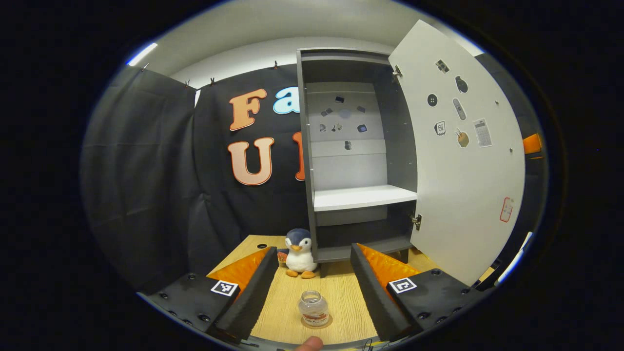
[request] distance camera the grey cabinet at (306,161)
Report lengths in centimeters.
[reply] 44.5 cm
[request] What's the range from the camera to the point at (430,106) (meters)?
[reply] 0.290 m
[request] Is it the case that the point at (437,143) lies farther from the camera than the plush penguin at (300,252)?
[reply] no
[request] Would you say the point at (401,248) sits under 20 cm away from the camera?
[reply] no
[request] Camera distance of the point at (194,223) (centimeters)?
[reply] 81.1 cm
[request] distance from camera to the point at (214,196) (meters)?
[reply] 0.974 m
